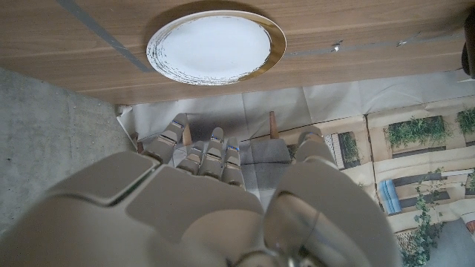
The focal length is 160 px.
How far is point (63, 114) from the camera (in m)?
0.421
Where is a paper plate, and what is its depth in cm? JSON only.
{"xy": [217, 47], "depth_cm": 31.5}
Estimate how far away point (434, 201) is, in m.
0.686
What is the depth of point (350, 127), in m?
0.661
